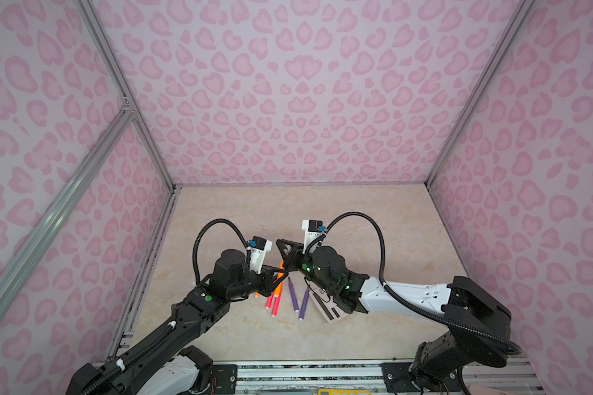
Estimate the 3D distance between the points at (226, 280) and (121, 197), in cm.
57.5
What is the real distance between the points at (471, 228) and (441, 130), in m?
0.389
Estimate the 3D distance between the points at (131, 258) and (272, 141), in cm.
68.8
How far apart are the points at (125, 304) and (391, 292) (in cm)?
87.8
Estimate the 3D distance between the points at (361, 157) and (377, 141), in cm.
9.5
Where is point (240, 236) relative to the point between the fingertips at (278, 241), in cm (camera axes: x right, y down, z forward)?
-9.4, -2.6, -9.4
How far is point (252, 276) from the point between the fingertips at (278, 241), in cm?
13.8
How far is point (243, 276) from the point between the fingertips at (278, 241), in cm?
15.7
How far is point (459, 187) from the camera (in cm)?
108.0
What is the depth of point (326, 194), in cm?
119.9
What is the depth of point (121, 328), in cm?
89.0
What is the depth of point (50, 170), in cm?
65.8
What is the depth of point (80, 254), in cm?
74.5
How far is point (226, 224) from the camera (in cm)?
66.1
